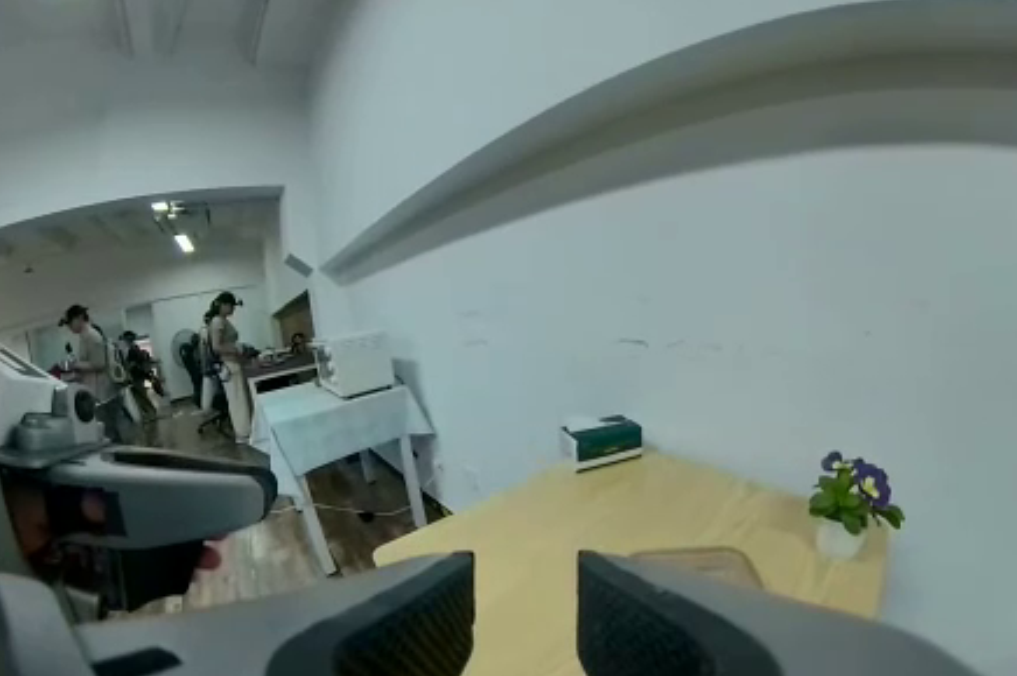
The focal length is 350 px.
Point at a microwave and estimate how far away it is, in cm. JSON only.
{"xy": [353, 367], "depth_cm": 139.2}
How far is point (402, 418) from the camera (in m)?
1.532
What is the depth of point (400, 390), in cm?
151.7
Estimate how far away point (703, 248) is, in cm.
60.6
